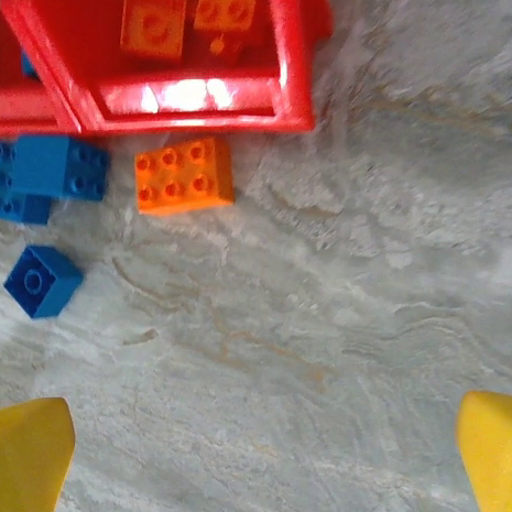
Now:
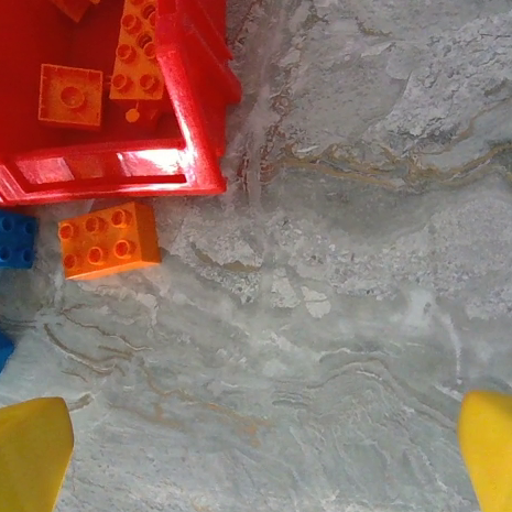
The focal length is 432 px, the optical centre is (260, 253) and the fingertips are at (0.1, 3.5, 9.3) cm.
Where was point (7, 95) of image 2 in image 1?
[92, 18]
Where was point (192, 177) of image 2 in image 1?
[281, 111]
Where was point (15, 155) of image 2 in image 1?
[100, 81]
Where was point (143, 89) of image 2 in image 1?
[231, 17]
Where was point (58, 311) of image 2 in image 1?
[127, 245]
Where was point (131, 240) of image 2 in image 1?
[209, 177]
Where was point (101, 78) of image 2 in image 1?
[185, 7]
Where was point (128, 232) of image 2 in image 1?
[206, 169]
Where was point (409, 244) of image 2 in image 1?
[505, 198]
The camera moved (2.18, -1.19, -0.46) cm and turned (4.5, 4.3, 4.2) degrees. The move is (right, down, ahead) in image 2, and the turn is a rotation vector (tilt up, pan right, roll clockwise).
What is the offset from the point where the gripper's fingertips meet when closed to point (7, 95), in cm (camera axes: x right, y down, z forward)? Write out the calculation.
Same point in image 1: (92, 18)
Lens distortion: small
Without the rotation = (92, 18) rotated by (-4.5, -4.3, -4.2) degrees = (45, 67)
Disparity in x = 45 − 7 = 38 px
Pixels from centre = 45 − 260 = -215 px
Depth = (focal length × move right − pixels from centre × move ahead) / disparity = (432 × 2.18 − (-215) × (-0.46)) / 38 = (941.76 − 98.9) / 38 = 842.86 / 38 = 22.2 cm
Right of the camera ≈ -13.2 cm
Down from the camera ≈ -8.3 cm
Offset = (right, down, depth) − fingertips = (-13.2, -8.3, 22.2) − (0.1, 3.5, 9.3) = (-13.3, -11.8, 12.9) cm
Between the fingers? no
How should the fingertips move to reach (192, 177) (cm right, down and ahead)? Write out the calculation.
Same point in image 1: (281, 111)
Lens distortion: small
Without the rotation = (281, 111) rotated by (-4.5, -4.3, -4.2) degrees = (239, 148)
Disparity in x = 239 − 192 = 47 px
Pixels from centre = 239 − 260 = -21 px
Depth = (focal length × move right − pixels from centre × move ahead) / disparity = (432 × 2.18 − (-21) × (-0.46)) / 47 = (941.76 − 9.66) / 47 = 932.1 / 47 = 19.8 cm
Right of the camera = (x − centre x) × depth / focal length = (192 − 260) × 19.8 / 432 = -3.1 cm
Down from the camera = (y − centre y) × depth / focal length = (177 − 253) × 19.8 / 432 = -3.5 cm
Offset = (right, down, depth) − fingertips = (-3.1, -3.5, 19.8) − (0.1, 3.5, 9.3) = (-3.2, -7.0, 10.5) cm
Between the fingers? no
